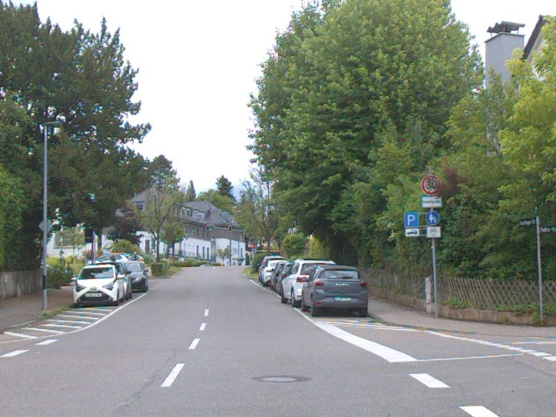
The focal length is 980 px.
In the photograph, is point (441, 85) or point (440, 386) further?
point (441, 85)

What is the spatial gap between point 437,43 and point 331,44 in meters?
5.03

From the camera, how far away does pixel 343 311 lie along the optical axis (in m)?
32.3

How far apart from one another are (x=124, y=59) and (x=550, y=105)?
2597cm

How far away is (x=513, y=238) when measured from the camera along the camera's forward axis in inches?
1048

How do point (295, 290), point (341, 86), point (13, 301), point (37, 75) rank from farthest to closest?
point (341, 86) > point (37, 75) > point (13, 301) > point (295, 290)

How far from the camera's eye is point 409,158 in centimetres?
3677

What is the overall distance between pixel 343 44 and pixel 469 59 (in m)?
5.78

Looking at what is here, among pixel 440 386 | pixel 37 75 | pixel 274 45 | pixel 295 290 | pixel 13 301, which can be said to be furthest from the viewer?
pixel 274 45

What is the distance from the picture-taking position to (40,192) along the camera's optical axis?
38.2 metres

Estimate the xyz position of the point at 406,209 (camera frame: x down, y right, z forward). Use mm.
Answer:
(42, 4137, 31369)

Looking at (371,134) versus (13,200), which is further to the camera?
(371,134)

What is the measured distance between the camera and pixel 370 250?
4223 centimetres

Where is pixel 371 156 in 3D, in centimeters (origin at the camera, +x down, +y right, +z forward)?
(-201, 378, 3967)

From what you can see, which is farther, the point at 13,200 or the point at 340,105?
the point at 340,105

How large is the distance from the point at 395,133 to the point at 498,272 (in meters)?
13.3

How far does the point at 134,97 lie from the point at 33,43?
5422 mm

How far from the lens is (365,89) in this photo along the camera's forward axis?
44.9 metres

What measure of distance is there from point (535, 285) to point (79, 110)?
81.1 feet

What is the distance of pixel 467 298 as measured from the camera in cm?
2725

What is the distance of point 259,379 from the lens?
12545mm

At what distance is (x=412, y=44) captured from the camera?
45.9 meters

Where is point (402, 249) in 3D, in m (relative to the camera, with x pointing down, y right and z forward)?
(1.39, 4.39, 34.47)
